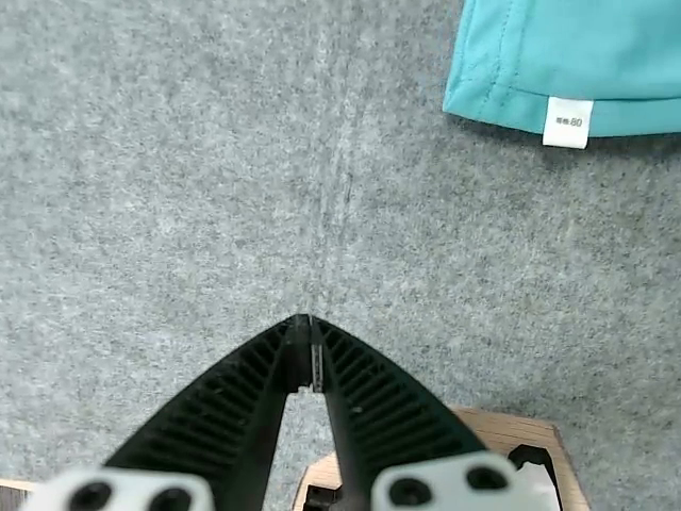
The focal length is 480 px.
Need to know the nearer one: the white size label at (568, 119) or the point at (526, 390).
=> white size label at (568, 119)
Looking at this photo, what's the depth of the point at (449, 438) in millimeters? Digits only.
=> 86
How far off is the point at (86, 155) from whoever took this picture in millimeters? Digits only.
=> 196
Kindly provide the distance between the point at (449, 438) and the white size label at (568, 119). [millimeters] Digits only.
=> 134
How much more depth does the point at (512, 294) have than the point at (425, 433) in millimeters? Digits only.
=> 121
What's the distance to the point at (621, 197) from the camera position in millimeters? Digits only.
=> 192
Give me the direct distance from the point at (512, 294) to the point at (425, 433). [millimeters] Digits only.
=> 136
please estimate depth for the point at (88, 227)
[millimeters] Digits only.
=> 207
